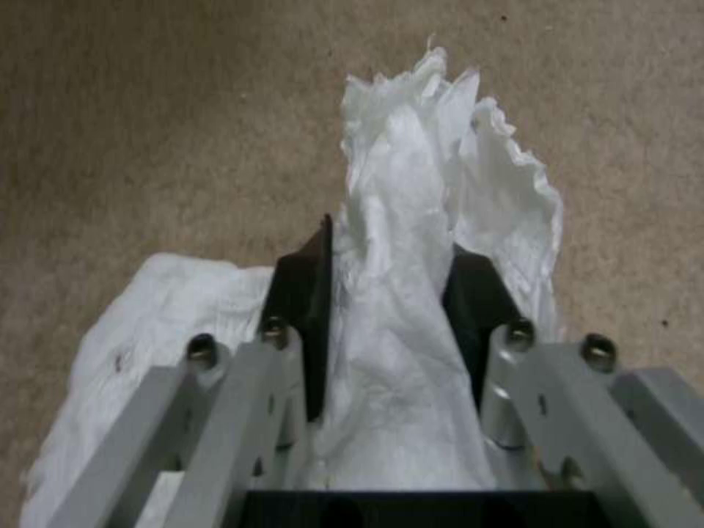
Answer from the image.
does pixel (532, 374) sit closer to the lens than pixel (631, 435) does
no
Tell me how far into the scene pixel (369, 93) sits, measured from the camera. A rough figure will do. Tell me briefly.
Maybe 5 in.
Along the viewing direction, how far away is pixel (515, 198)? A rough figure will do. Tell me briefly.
I'd estimate 5 in.
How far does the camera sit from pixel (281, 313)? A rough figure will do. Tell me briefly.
4 in from the camera.
